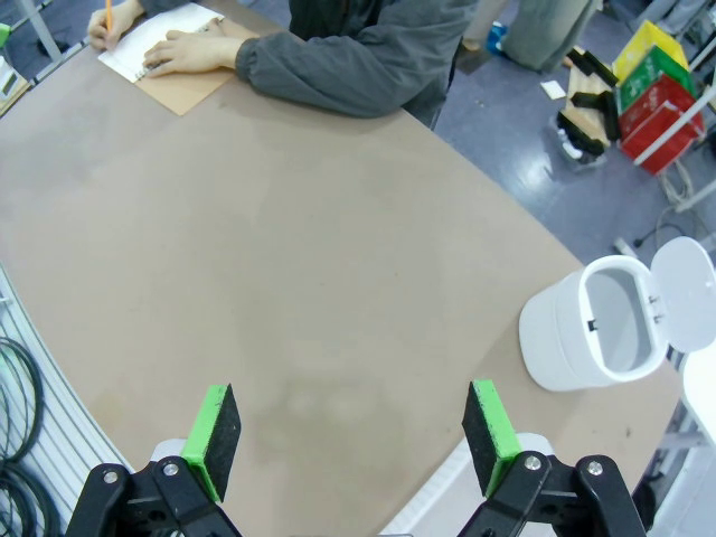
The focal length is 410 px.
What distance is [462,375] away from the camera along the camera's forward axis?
1.508 feet

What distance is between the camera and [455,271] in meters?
0.499

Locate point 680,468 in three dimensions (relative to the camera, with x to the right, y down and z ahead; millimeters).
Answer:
(1404, 828, 1221)

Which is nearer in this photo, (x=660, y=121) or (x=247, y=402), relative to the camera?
(x=247, y=402)

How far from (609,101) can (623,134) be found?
0.195m

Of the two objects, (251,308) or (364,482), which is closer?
(364,482)

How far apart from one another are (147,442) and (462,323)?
401 mm

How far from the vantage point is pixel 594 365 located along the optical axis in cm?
34.4

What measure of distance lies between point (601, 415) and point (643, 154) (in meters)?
1.900

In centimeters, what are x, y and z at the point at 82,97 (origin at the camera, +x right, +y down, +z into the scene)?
(-47.0, -30.7, 52.8)

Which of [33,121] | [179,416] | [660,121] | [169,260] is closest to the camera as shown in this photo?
[179,416]

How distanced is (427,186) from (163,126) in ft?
1.286

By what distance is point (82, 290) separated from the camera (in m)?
0.439

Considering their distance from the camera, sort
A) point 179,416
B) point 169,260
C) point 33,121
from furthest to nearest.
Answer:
point 33,121 → point 169,260 → point 179,416

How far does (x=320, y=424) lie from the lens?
42.7 centimetres

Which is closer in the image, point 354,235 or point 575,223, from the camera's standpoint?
point 354,235

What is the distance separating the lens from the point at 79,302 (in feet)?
1.424

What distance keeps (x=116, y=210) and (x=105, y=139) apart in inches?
5.38

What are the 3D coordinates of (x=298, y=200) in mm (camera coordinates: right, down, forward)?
(-77, -98, 505)

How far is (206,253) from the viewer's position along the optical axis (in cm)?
47.2

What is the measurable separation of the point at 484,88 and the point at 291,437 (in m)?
1.876

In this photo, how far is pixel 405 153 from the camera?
1.784 feet

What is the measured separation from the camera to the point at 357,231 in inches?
19.71
